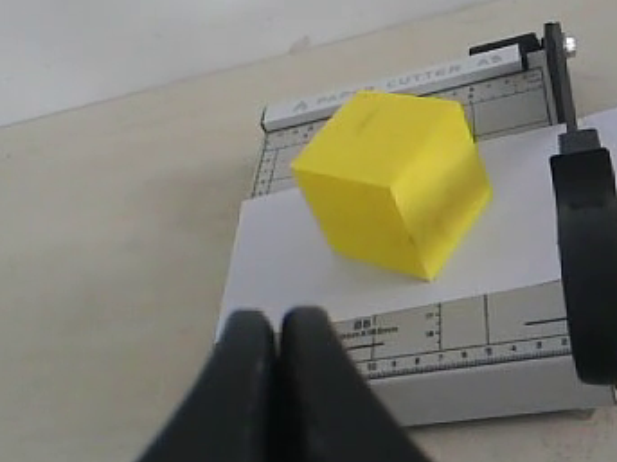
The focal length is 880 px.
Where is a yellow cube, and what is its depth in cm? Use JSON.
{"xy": [394, 182], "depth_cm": 37.7}
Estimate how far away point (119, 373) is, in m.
0.50
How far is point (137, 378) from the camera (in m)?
0.49
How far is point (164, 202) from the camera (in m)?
0.62
